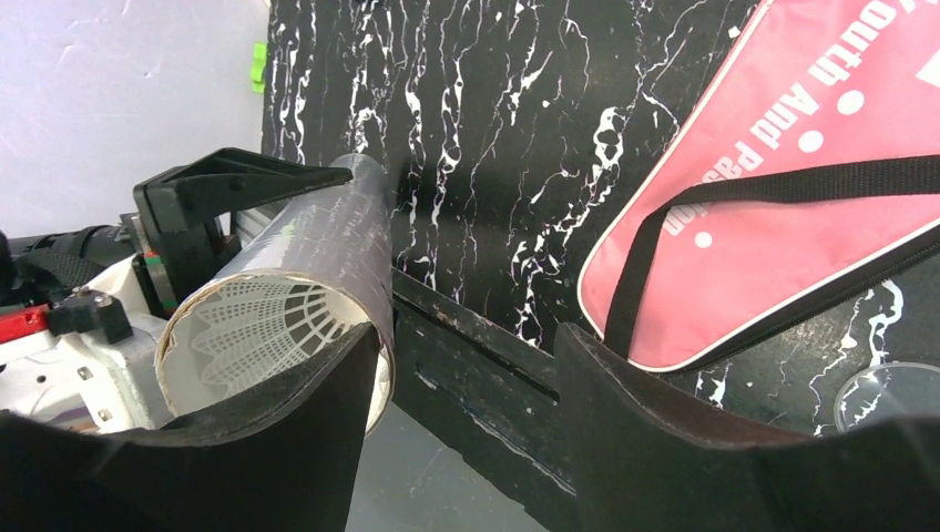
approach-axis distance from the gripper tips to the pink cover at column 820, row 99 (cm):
15
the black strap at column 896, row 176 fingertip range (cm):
24
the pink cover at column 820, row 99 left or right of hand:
right
